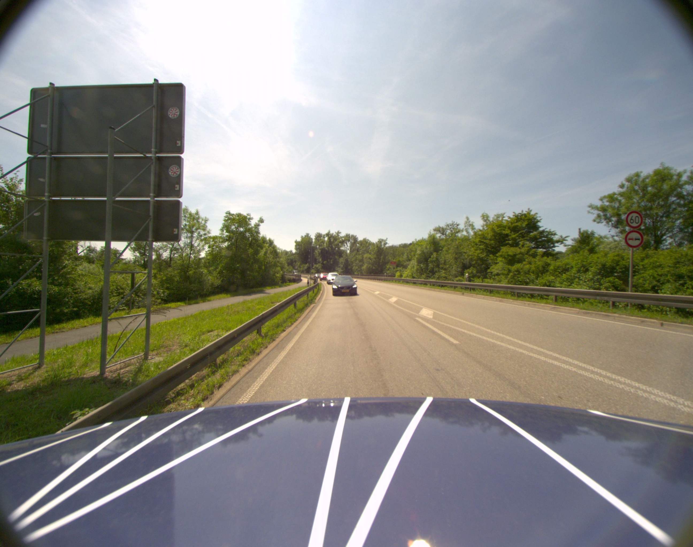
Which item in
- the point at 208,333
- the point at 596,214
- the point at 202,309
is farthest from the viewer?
the point at 596,214

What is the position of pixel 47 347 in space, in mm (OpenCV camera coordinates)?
(-8630, 2045, 6992)

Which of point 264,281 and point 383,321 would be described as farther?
point 264,281

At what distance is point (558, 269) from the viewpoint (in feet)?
41.1

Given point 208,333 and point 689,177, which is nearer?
point 208,333

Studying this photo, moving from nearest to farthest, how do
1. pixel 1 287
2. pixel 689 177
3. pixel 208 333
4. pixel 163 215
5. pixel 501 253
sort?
pixel 163 215 < pixel 208 333 < pixel 1 287 < pixel 501 253 < pixel 689 177

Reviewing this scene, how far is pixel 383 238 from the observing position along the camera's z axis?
213 feet

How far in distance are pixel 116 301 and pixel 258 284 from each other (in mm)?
13562

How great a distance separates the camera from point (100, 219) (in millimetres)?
3648

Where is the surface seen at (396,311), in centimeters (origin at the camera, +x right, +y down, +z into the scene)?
(207, 152, 1048)

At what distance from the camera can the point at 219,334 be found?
250 inches

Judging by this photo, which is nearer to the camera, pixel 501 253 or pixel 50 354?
pixel 50 354

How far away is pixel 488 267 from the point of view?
20614 millimetres

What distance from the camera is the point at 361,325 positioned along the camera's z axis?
790 centimetres

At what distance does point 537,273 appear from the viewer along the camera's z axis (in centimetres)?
1371

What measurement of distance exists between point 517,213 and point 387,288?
12283mm

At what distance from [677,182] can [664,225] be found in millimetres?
4113

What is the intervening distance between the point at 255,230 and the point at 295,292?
290 inches

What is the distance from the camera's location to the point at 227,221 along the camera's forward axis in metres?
20.3

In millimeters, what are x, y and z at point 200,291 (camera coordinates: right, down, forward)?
(-10208, 1077, 16903)

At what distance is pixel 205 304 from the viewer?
47.8 ft

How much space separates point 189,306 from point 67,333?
5350 millimetres

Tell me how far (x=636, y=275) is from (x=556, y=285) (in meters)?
2.69
